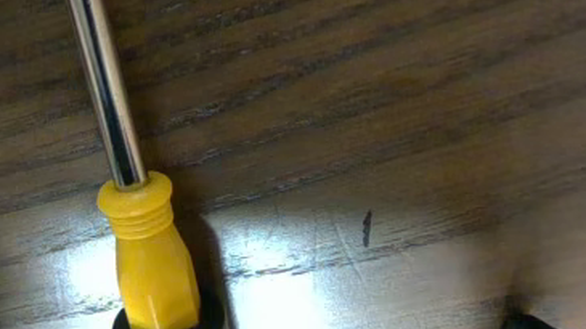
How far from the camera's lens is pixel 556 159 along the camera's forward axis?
8.6 centimetres

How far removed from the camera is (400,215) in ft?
0.287

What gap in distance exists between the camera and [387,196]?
86 millimetres

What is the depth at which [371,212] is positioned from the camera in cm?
8.7

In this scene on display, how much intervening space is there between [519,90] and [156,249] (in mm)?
57

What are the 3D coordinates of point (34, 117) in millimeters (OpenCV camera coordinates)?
(-38, -7, 73)

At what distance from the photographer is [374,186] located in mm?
85

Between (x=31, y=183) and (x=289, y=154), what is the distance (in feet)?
0.134

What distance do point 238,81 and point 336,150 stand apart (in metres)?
0.018

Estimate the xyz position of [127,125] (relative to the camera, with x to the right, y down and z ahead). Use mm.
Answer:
(-23, -5, 71)

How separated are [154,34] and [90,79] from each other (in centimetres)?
1.1

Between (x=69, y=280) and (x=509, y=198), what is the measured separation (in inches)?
2.92

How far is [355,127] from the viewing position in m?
0.080

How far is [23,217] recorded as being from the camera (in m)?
0.079

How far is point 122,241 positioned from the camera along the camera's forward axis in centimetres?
7.2

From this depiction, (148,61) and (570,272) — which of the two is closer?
(148,61)

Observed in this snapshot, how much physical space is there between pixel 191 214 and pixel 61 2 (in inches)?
1.46

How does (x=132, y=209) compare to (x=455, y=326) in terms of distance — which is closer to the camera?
(x=132, y=209)

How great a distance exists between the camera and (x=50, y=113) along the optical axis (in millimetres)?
73

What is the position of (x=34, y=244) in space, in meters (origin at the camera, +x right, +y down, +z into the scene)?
(-0.043, 0.013, 0.082)

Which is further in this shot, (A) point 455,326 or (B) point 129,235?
(A) point 455,326
